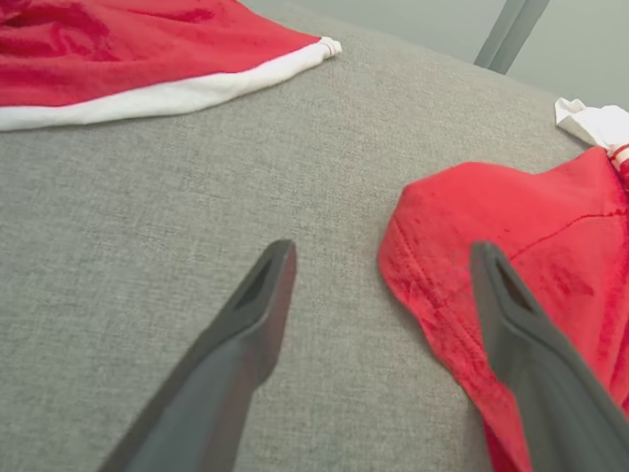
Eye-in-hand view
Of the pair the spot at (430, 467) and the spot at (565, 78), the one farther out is the spot at (565, 78).
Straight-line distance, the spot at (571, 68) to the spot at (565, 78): 2 cm.
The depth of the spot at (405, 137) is 28 cm.
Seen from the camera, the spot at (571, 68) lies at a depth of 73 cm.
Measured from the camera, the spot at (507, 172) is 22 cm away.
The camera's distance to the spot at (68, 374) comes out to 15 cm.
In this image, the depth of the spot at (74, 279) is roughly 17 cm.
